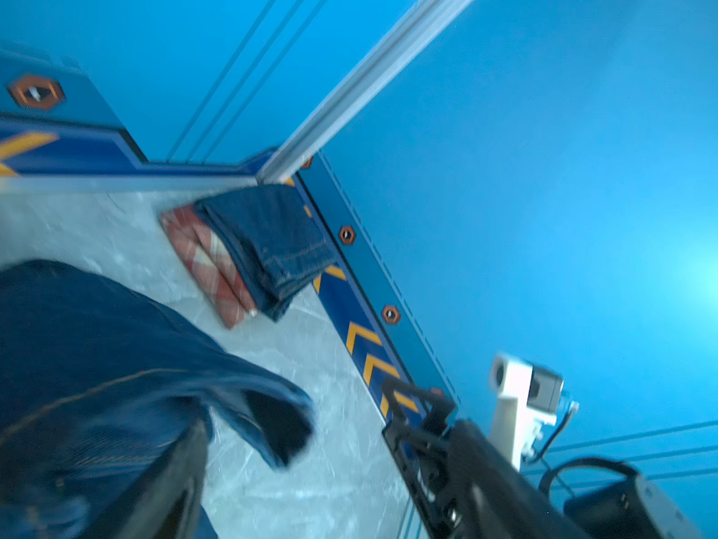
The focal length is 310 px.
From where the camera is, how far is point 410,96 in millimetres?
596

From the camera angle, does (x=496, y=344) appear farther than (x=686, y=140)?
Yes

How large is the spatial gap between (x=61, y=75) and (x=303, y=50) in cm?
30.8

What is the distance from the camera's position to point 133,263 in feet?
1.30

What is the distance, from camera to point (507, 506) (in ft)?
0.24

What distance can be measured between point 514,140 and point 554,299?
273 mm

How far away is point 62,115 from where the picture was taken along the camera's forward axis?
31.8 centimetres

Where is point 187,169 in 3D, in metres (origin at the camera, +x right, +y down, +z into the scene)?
(-0.322, -0.174, 0.543)

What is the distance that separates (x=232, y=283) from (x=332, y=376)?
0.903 ft

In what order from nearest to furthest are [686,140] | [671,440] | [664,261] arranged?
[686,140] < [664,261] < [671,440]

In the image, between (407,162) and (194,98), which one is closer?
(194,98)

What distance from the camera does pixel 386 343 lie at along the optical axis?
2.399ft

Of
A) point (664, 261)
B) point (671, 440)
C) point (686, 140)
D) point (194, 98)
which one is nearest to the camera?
point (194, 98)

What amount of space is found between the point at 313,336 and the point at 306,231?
20.3 centimetres

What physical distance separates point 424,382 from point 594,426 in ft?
0.99

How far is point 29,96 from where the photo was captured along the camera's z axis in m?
0.28

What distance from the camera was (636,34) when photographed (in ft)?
1.55

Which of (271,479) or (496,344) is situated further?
(496,344)

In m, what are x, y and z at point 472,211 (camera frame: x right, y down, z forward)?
(0.211, -0.102, 0.603)

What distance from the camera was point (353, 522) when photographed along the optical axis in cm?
51.8

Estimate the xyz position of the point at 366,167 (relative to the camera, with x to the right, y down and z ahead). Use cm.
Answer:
(1.2, -20.5, 65.9)

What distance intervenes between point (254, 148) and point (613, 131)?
0.62m

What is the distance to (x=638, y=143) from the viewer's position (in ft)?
1.64
